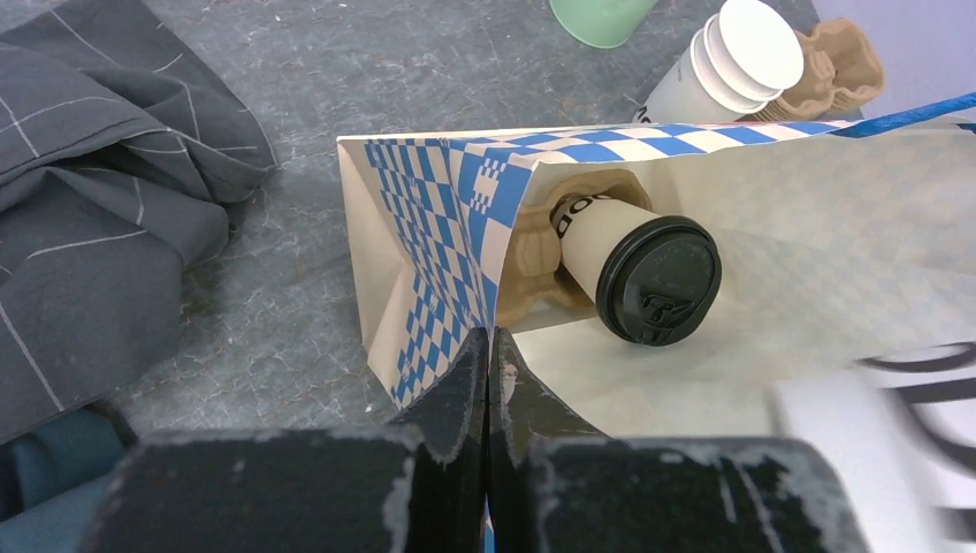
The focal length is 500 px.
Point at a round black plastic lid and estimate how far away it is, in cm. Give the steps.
Position in the image: (658, 281)
Endpoints: (630, 340), (690, 220)
Span in pixels = sqrt((690 - 630)^2 + (340 - 220)^2) = 134 px
Physical span ≈ 8.1 cm
Distance from the camera = focal length * physical span / span in pixels = 500 * 8.1 / 134 = 30.2 cm
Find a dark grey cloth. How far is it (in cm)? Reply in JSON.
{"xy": [137, 149], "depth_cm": 25.8}
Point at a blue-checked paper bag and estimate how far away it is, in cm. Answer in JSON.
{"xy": [435, 187], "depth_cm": 15.7}
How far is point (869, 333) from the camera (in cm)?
27.1
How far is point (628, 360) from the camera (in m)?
0.324
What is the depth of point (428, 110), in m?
0.447
